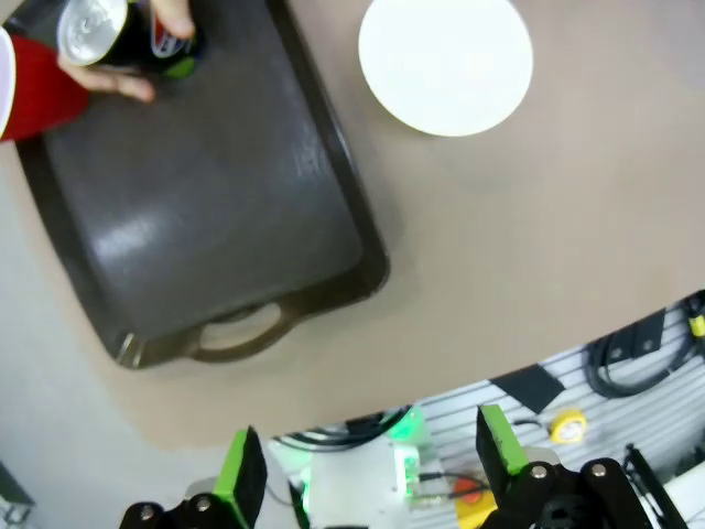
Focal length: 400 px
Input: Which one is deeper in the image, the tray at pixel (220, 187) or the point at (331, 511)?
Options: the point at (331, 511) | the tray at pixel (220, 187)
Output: the point at (331, 511)
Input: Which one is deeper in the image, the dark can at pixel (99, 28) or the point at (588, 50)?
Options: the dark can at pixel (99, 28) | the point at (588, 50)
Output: the point at (588, 50)
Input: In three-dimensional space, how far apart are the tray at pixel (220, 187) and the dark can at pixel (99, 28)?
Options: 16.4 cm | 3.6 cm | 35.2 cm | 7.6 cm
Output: 16.4 cm
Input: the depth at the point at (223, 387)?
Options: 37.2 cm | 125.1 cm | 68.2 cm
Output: 37.2 cm
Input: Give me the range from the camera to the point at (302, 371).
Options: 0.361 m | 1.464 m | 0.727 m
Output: 0.361 m
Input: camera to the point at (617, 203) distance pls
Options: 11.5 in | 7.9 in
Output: 11.5 in
